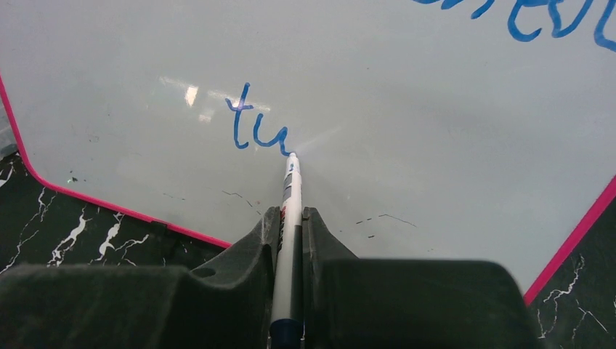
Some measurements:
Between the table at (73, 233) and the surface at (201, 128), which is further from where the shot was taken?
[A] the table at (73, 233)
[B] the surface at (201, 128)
A
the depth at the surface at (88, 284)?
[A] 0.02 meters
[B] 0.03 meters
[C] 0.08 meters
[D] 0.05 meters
B
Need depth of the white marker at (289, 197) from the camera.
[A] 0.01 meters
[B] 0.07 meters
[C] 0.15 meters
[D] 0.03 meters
C
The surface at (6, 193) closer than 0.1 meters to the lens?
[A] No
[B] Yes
A
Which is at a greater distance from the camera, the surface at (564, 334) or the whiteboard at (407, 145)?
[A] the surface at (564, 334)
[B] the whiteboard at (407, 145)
A
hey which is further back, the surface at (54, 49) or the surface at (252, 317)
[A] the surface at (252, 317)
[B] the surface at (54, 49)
B
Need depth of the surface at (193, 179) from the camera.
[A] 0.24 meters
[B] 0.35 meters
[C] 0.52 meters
A
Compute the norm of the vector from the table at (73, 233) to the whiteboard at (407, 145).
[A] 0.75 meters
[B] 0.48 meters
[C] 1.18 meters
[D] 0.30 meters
D
